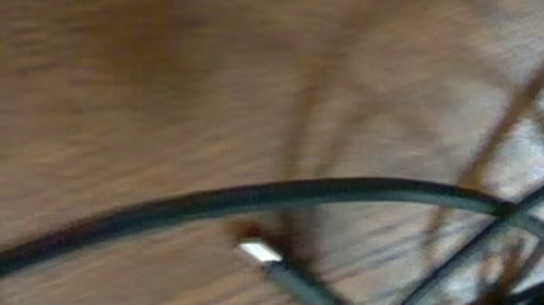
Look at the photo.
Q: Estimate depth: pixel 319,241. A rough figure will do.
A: 147 mm
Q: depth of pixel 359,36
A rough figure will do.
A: 136 mm
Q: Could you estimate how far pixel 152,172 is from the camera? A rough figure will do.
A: 132 mm
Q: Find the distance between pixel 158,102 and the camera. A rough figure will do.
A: 128 mm
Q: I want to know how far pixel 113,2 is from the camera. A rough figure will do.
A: 121 mm
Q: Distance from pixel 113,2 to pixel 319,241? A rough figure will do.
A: 72 mm
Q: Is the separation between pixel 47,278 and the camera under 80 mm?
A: no
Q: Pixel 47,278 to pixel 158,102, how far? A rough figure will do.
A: 45 mm
